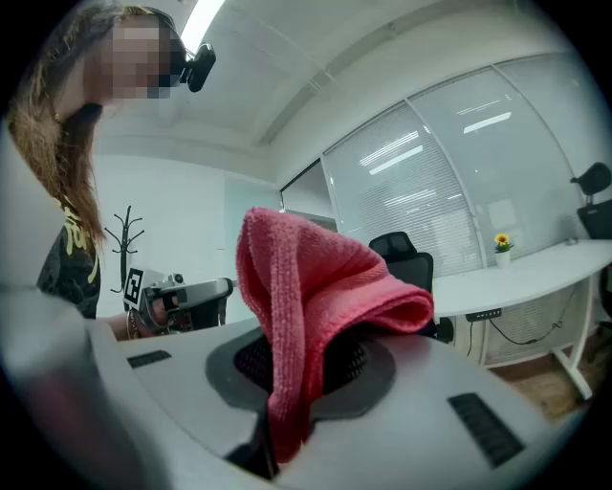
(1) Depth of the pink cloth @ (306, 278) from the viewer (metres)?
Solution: 0.075 metres
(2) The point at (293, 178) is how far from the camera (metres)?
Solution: 2.009 metres
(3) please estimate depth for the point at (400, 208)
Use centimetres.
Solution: 103.8 centimetres
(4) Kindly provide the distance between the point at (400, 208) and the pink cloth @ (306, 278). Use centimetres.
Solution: 125.9 centimetres
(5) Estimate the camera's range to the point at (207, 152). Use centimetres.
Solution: 166.8 centimetres
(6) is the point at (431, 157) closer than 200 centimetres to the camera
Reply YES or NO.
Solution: YES
